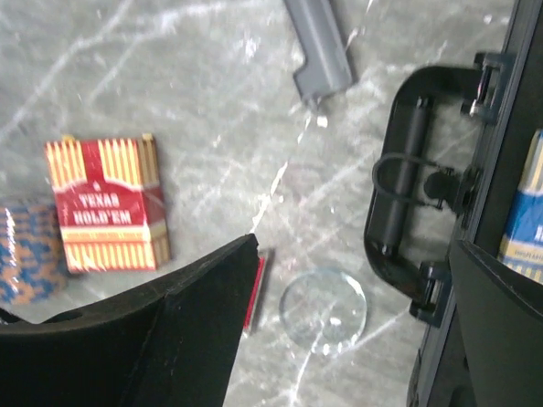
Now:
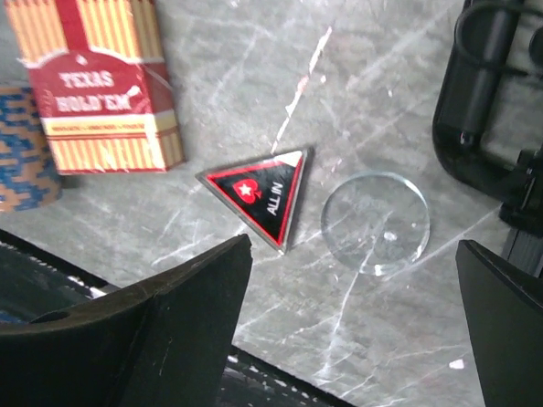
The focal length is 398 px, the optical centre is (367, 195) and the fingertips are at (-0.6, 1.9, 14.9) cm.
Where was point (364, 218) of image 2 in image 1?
[313, 307]
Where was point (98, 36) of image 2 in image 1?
[111, 170]
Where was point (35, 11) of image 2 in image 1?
[66, 151]
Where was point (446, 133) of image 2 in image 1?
[372, 244]
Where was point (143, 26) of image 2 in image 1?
[145, 162]
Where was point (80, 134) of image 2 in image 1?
[89, 240]
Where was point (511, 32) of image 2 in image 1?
[414, 174]
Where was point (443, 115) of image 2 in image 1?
[370, 230]
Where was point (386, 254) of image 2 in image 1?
[332, 336]
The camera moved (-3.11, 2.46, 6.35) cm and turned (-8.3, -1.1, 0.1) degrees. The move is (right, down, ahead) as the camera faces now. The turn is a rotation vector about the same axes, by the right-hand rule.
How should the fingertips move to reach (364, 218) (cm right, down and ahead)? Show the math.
Same point in image 1: (313, 307)
Lens distortion: small
Without the rotation = (313, 307) rotated by (8.3, 1.1, -0.1) degrees = (322, 247)
Shift in x = 322 - 364 = -42 px
Pixels from centre = 322 - 367 = -45 px
Depth = (focal length * move right - pixels from centre * move ahead) / shift = (398 * (-3.11) - (-45) * 6.35) / (-42) = (-1237.78 - (-285.75)) / (-42) = -952.03 / (-42) = 22.7 cm
Right of the camera = (x - centre x) * depth / focal length = (364 - 367) * 22.7 / 398 = -0.2 cm
Down from the camera = (y - centre y) * depth / focal length = (218 - 195) * 22.7 / 398 = 1.3 cm
Offset = (right, down, depth) - fingertips = (-0.2, 1.3, 22.7) - (-0.6, 1.9, 14.9) = (0.4, -0.6, 7.8) cm
If I closed now, would that point be between the fingertips? no
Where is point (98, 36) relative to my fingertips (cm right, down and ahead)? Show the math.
Same point in image 1: (111, 170)
Lens distortion: small
Without the rotation = (111, 170) rotated by (8.3, 1.1, -0.1) degrees = (117, 112)
Shift in y = 112 - 36 = 76 px
Pixels from centre = 112 - 195 = -83 px
Depth = (focal length * move down - pixels from centre * move ahead) / shift = (398 * 2.46 - (-83) * 6.35) / 76 = (979.08 - (-527.05)) / 76 = 1506.13 / 76 = 19.8 cm
Right of the camera ≈ -13.5 cm
Down from the camera ≈ -8.0 cm
Offset = (right, down, depth) - fingertips = (-13.5, -8.0, 19.8) - (-0.6, 1.9, 14.9) = (-12.9, -9.9, 4.9) cm
If I closed now, would that point be between the fingertips? no
